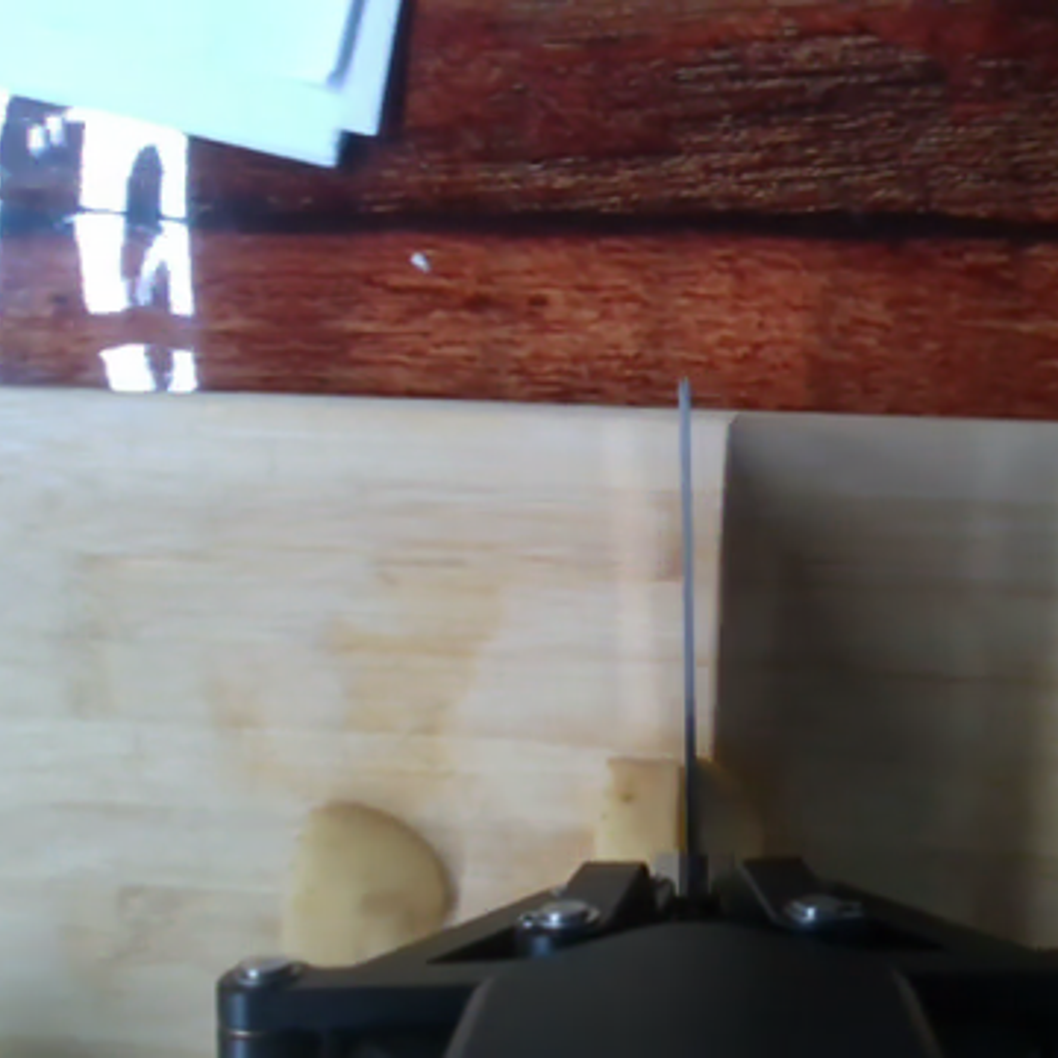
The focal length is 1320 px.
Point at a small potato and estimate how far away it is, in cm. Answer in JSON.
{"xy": [371, 891], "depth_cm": 30.4}
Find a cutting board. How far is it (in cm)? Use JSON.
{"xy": [221, 612], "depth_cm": 31.2}
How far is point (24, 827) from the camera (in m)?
0.321
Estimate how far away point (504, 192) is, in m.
0.318
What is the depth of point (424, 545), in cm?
30.7
